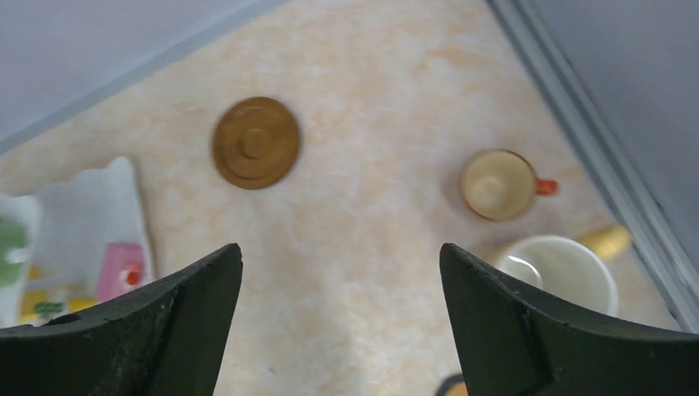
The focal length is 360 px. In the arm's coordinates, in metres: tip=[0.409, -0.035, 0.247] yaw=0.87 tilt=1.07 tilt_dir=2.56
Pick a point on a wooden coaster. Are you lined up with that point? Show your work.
Wooden coaster: at (255, 134)
Where the gripper would land if it went straight down: (388, 261)
Gap right in the image ≈ -0.152 m
Gap up in the image ≈ 0.148 m
Image right, in the arm's axes = (cos(yaw), sin(yaw)) = (cos(0.87), sin(0.87)) = (0.645, 0.764)
Image up, in the arm's axes = (-sin(yaw), cos(yaw)) = (-0.764, 0.645)
Move = gap right × image right + gap up × image up = -0.152 × (0.645, 0.764) + 0.148 × (-0.764, 0.645) = (-0.211, -0.021) m
Target = tip + move = (0.409, -0.035) + (-0.211, -0.021) = (0.198, -0.056) m
Length of the move = √((-0.211)² + (-0.021)²) = 0.212 m
Lined up (within 0.02 m)? 0.212 ≥ 0.02, so no
